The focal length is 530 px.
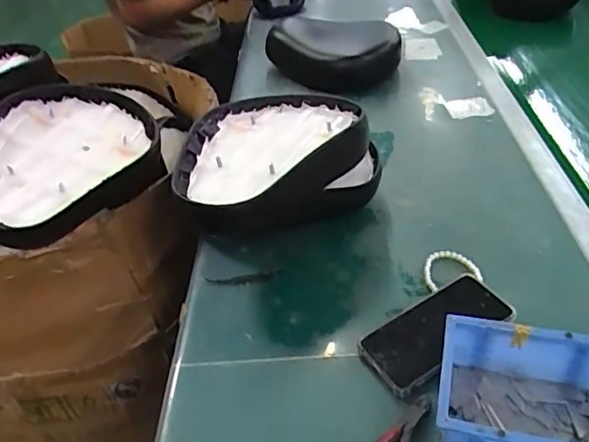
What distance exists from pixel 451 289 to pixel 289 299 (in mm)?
195

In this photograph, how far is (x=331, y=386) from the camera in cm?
54.5

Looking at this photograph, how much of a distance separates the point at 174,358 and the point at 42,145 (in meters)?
0.380

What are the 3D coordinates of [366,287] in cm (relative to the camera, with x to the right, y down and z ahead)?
(9.0, 8.2, 65.8)

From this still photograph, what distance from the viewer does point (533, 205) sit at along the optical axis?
30.05 inches

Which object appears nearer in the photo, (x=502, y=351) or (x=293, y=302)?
(x=502, y=351)

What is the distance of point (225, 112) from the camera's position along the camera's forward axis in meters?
0.763

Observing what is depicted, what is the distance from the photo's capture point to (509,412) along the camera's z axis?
19.71 inches

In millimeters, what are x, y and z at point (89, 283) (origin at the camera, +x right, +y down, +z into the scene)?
(-284, 87, 745)

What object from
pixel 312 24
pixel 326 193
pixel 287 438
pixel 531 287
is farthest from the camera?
pixel 312 24

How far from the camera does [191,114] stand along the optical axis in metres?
1.130

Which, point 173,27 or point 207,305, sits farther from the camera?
point 173,27

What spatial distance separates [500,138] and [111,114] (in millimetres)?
615

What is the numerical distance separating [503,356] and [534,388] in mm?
46

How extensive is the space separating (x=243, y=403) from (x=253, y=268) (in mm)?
207

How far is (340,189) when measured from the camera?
2.271 feet

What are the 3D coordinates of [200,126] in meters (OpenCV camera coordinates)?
(-0.128, -0.129, 0.727)

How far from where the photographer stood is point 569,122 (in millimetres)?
863

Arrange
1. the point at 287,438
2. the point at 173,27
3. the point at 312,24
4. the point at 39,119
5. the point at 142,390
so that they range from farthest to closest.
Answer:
1. the point at 173,27
2. the point at 312,24
3. the point at 142,390
4. the point at 39,119
5. the point at 287,438

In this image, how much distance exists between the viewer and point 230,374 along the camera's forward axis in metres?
0.573

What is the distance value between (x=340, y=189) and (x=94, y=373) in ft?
1.638

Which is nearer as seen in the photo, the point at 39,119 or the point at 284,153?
the point at 284,153

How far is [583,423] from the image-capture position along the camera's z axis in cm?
48.5
